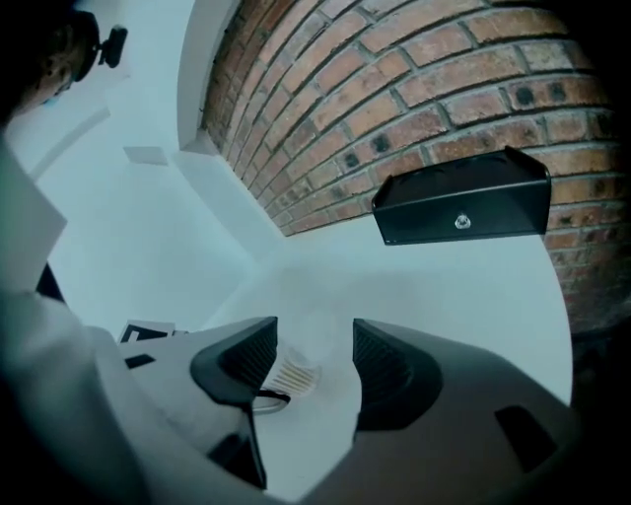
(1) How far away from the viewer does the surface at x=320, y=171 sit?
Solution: About 37.5cm
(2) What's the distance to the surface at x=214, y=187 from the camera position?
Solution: About 56.7cm
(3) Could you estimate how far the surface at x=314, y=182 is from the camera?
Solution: About 41.6cm
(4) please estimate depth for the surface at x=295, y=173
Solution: About 42.9cm
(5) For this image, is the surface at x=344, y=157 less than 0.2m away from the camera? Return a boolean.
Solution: False
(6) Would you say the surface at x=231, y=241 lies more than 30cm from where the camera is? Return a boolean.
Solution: True
